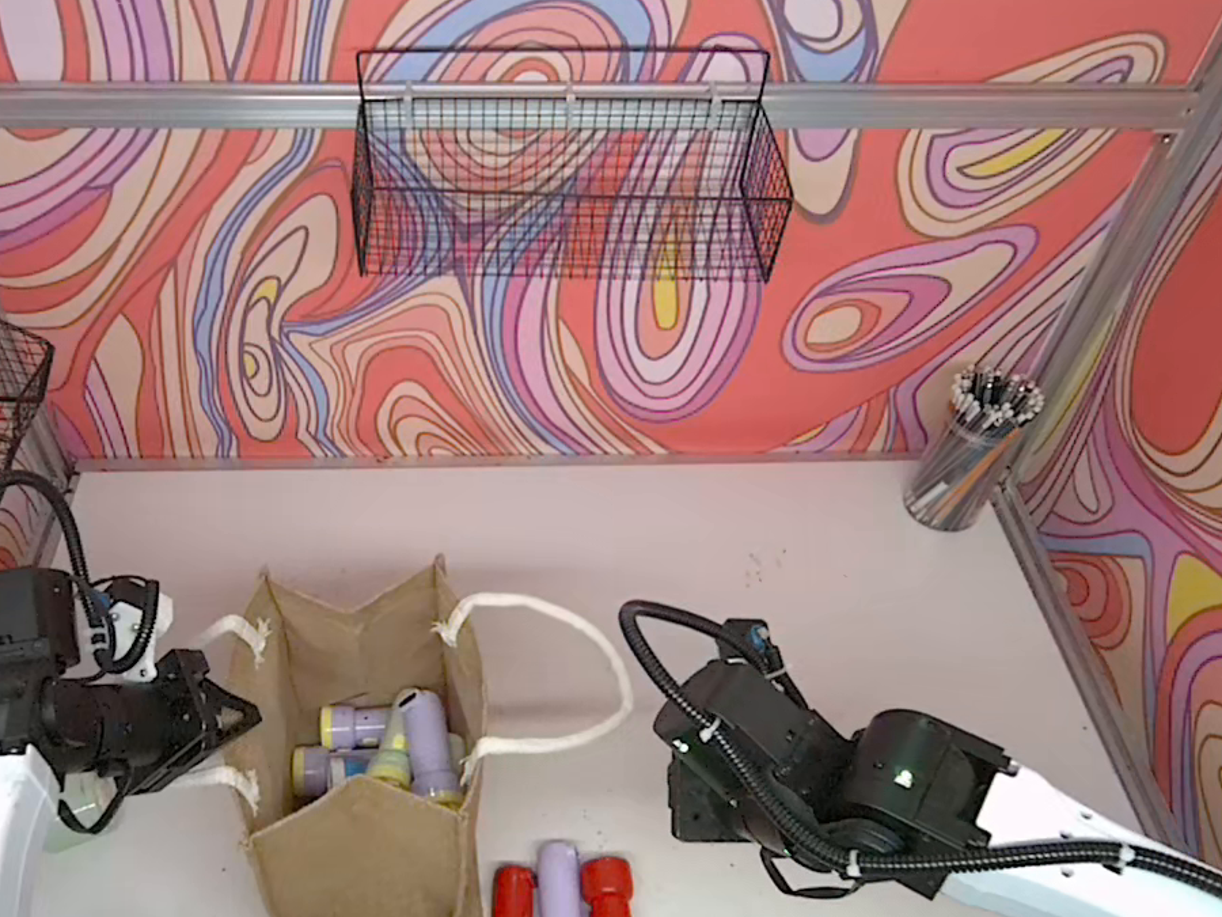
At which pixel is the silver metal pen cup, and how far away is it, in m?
(951, 487), 1.115 m
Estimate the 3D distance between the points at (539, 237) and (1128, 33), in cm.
55.3
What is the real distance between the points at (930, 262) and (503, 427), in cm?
50.9
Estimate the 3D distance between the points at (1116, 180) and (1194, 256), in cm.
10.4
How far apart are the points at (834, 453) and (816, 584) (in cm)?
22.8
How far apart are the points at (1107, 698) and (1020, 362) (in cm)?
39.3
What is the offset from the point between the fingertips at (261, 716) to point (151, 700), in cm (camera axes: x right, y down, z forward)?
-5.1, -2.6, -9.8
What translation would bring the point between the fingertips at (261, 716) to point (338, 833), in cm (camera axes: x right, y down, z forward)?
6.8, 7.3, -5.9
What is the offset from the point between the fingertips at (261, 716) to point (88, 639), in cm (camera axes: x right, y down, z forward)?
-10.4, -6.5, -7.1
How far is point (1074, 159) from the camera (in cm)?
97.3
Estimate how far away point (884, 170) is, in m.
0.989
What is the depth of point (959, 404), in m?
1.052
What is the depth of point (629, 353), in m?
1.158
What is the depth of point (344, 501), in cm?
131.5
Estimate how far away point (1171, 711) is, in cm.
97.5
